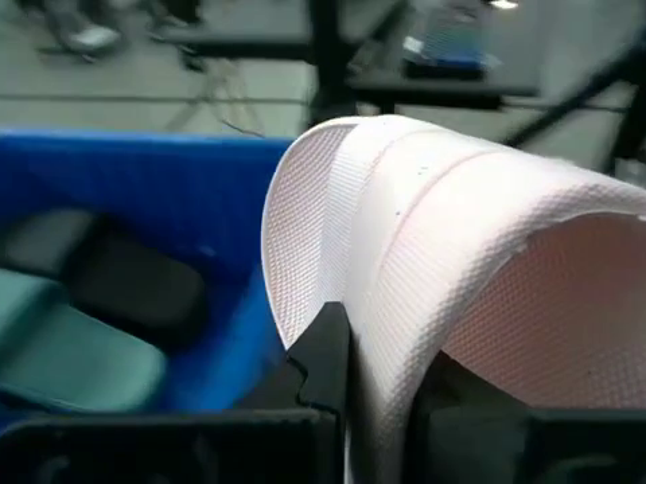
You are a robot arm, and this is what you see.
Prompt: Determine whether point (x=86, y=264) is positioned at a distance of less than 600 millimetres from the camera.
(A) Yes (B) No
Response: (A) Yes

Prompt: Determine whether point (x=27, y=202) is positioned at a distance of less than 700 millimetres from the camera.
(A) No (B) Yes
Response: (B) Yes

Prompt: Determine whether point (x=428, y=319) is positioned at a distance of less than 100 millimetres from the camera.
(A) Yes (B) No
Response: (A) Yes

